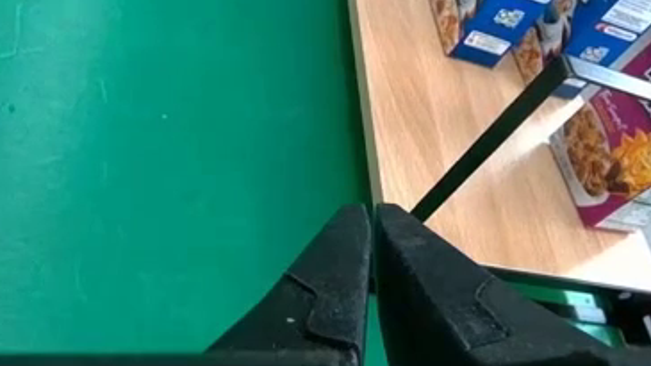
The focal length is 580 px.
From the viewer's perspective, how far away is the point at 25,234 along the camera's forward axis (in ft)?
0.897

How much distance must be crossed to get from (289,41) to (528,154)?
18.7 cm

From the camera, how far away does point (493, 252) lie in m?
0.324

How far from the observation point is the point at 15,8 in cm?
34.5

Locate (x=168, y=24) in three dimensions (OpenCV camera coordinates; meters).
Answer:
(-0.107, -0.108, 0.388)

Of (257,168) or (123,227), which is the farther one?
(257,168)

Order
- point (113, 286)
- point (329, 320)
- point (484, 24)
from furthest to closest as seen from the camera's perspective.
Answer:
point (484, 24), point (113, 286), point (329, 320)

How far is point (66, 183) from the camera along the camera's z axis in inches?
11.67

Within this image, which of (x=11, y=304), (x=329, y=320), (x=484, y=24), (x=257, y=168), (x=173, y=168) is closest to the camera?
(x=329, y=320)

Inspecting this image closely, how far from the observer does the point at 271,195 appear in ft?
1.122

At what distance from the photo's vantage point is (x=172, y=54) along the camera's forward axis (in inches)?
14.75

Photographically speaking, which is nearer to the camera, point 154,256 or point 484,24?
point 154,256

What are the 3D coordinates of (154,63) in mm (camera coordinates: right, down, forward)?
(-108, -76, 363)

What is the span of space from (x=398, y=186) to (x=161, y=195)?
129 mm

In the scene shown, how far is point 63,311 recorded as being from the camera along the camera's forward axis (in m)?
0.262

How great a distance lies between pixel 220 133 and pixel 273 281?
0.324ft

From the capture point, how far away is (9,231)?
0.272 m

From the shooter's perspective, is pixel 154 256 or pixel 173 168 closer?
pixel 154 256

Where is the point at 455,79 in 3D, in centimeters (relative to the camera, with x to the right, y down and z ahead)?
(9.1, -7.3, 40.5)

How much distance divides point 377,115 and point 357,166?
4.3 cm

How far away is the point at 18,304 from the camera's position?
25.6 cm

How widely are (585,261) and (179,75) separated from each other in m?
0.273
